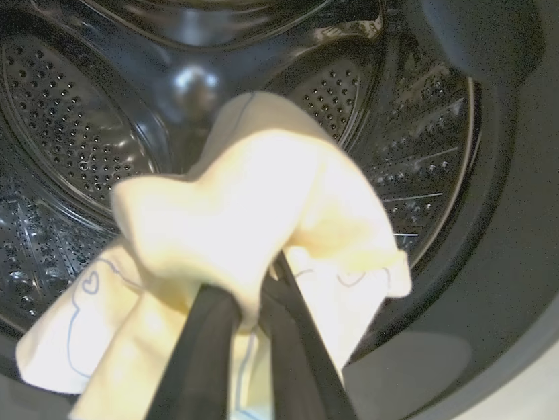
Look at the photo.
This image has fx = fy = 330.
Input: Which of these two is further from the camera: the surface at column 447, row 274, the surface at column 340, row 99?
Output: surface at column 340, row 99
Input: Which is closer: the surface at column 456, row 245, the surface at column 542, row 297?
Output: surface at column 542, row 297
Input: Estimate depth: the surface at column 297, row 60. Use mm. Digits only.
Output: 386
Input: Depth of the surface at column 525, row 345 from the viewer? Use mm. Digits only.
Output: 163
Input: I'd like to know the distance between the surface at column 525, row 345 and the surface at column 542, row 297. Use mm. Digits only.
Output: 30
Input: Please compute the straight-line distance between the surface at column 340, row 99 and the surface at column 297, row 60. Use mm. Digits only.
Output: 82
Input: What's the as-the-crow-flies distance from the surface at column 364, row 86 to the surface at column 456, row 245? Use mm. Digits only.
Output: 293
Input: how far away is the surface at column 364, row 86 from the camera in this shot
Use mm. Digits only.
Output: 429
